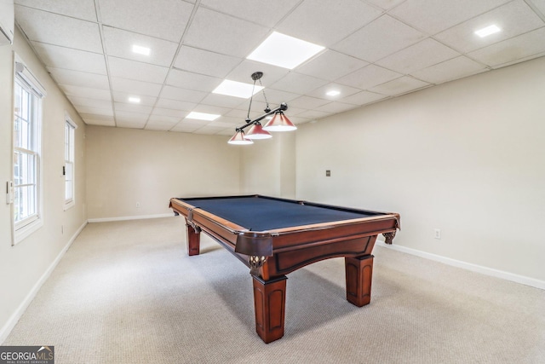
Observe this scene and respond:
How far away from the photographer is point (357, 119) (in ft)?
14.8

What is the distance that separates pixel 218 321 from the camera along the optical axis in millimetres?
2014

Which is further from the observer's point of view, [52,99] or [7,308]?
[52,99]

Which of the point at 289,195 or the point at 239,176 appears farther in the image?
the point at 239,176

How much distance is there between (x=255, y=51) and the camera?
248 centimetres

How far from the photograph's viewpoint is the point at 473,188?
3.11 m

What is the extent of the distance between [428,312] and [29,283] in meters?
3.51

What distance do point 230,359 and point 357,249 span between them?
4.10 feet

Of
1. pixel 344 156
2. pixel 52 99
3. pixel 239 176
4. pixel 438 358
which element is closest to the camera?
pixel 438 358

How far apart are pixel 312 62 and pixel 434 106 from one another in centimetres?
194

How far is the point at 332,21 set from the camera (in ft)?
6.57

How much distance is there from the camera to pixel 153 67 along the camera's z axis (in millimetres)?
2820

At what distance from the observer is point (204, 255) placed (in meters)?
3.69

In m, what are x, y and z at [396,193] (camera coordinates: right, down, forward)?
(1.91, 0.17, 3.96)

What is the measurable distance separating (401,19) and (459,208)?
2458 millimetres

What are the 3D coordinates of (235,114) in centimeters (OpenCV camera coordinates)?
(-72, -131, 498)

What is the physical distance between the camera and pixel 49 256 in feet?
9.82

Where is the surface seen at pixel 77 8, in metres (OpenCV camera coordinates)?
(-1.37, -1.22, 1.80)

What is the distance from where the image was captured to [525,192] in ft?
8.90

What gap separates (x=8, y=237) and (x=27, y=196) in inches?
34.6

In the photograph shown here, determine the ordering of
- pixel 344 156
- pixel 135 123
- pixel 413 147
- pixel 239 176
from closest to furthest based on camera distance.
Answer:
1. pixel 413 147
2. pixel 344 156
3. pixel 135 123
4. pixel 239 176

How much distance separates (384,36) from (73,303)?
360 cm

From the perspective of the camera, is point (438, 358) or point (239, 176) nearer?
point (438, 358)
